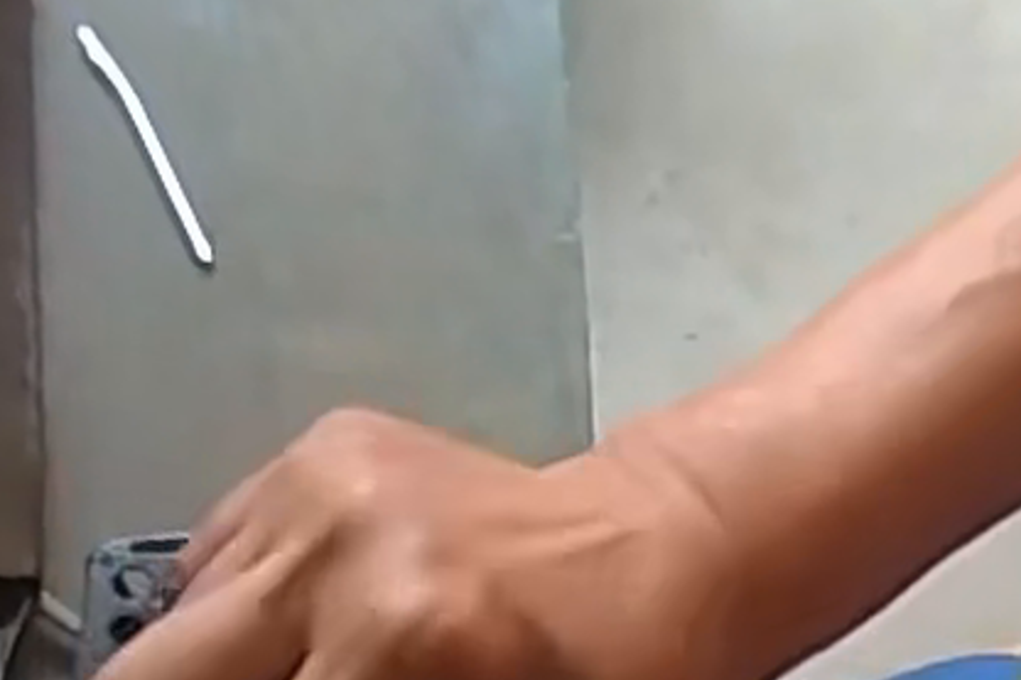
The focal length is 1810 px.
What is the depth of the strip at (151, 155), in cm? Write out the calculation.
Edge pixels: (83, 23), (214, 268)
Physical size: about 9.0 cm
Size in the image = sqrt((214 - 83)^2 + (268 - 23)^2) = 278 px
Depth = focal length * physical size / size in the image = 1810 * 9.0 / 278 = 58.6 cm
